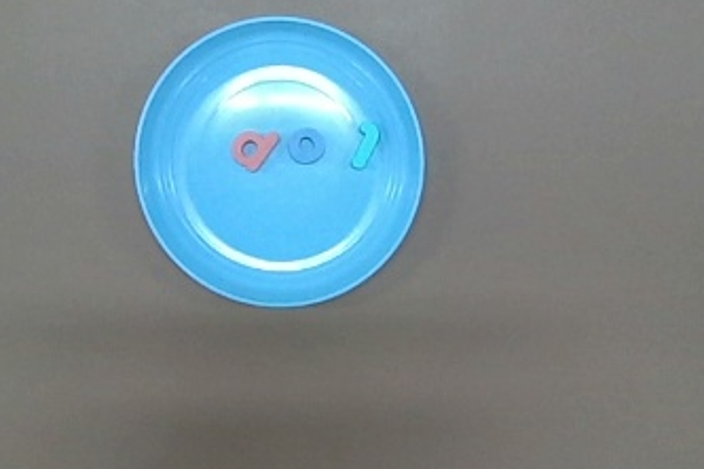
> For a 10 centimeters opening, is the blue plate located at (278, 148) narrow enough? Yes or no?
no
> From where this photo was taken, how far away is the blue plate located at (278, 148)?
about 58 centimeters
